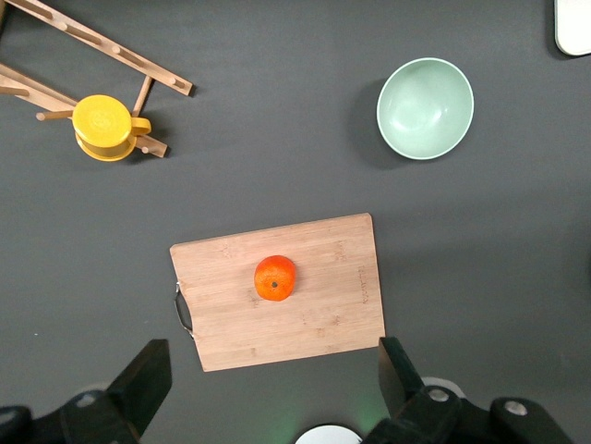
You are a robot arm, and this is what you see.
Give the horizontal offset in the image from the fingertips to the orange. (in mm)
left 24 millimetres

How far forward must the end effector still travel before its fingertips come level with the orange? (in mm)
373 millimetres

